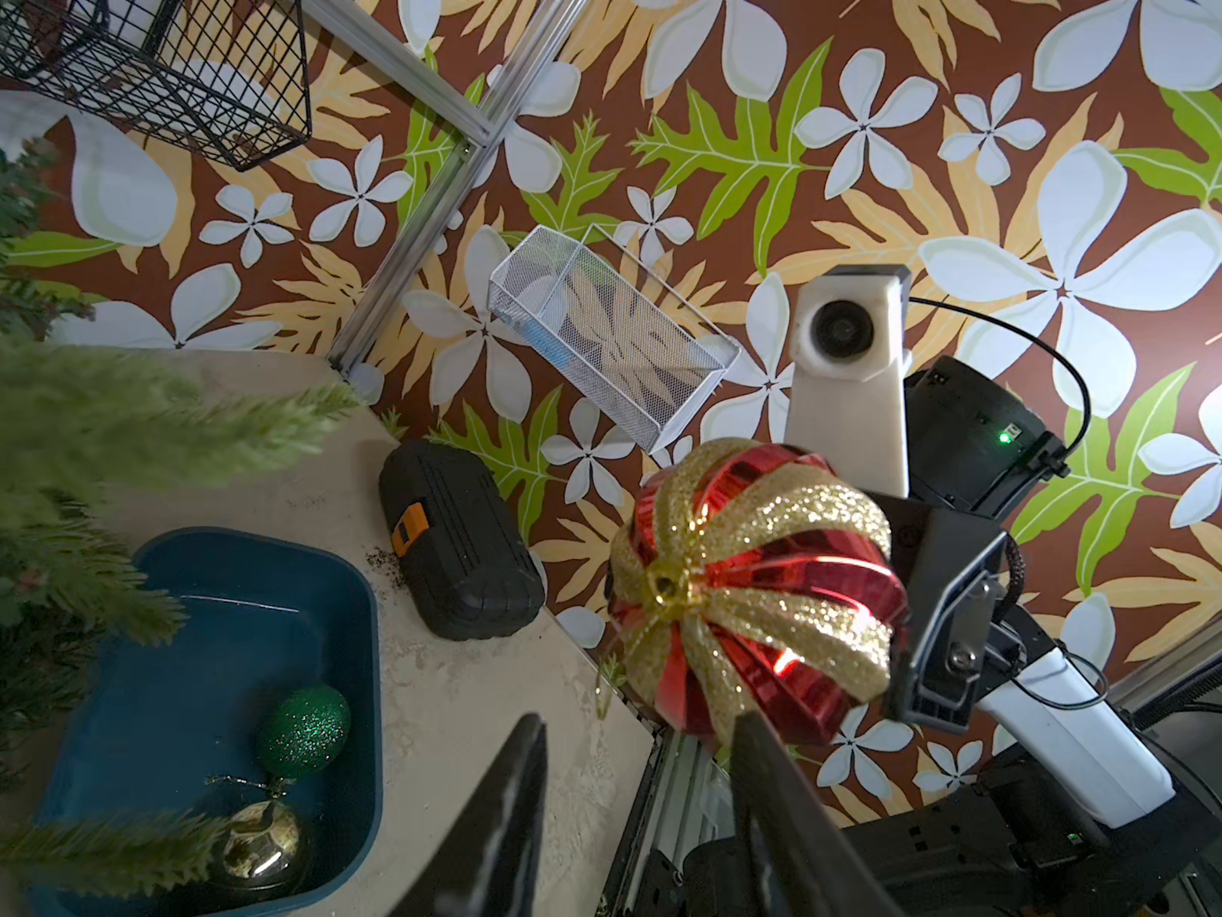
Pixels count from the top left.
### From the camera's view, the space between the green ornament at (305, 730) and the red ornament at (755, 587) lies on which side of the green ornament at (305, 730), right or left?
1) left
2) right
2

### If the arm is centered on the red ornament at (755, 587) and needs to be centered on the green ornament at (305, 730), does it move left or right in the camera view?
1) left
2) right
1

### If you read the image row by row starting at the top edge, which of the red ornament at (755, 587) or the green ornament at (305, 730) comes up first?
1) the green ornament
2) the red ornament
2

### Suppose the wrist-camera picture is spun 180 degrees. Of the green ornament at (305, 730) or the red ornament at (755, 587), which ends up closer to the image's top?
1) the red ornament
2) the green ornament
2

